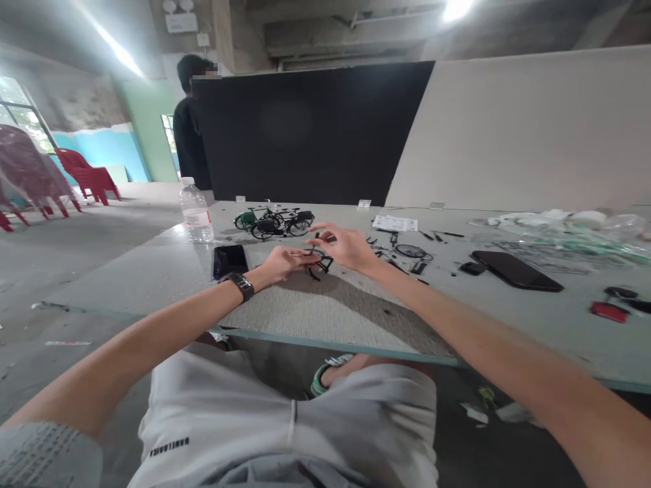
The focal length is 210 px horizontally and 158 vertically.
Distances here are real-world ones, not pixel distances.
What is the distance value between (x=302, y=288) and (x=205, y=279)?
195 mm

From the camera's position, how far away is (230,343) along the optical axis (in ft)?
3.030

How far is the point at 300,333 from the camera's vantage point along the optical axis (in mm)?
306

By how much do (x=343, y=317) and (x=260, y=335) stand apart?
0.435 ft

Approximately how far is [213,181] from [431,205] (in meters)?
0.973

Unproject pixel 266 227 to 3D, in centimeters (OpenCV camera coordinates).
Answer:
(-15.9, -5.8, 54.4)

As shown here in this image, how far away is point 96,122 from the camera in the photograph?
11.443ft

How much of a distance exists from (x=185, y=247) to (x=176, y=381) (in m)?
0.381

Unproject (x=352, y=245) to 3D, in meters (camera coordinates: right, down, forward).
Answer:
(0.040, 0.003, 0.368)

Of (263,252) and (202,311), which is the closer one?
(202,311)

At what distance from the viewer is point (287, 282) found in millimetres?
408

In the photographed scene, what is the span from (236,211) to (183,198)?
15.08 inches

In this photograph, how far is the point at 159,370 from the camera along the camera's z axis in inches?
14.69

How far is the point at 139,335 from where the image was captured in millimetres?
201

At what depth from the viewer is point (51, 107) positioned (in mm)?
2824

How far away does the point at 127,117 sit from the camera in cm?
350.8

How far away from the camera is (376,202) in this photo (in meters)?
1.012

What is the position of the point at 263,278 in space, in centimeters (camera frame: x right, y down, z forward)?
(-10.7, 8.1, 35.5)

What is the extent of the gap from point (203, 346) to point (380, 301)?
46.0cm
